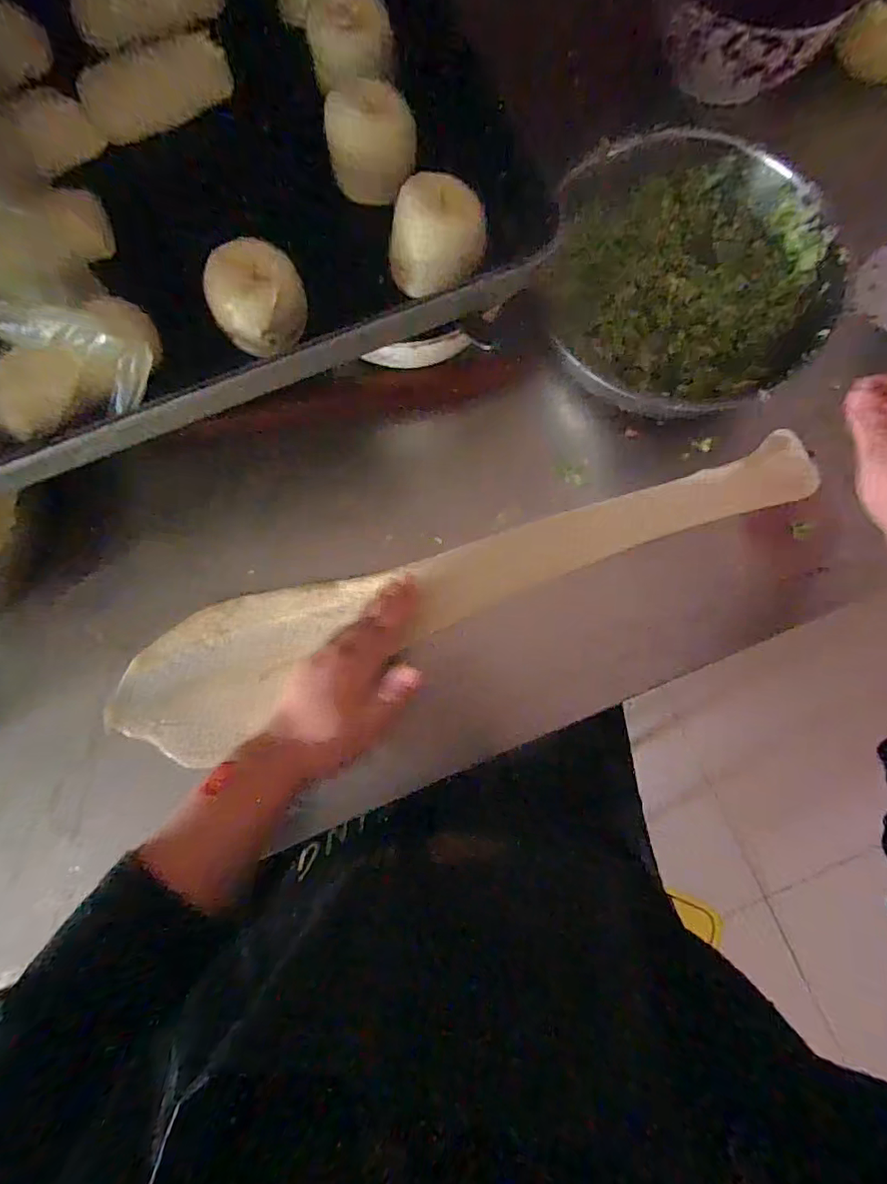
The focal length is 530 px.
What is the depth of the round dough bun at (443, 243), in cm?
33.6
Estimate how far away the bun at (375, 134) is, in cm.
34.8
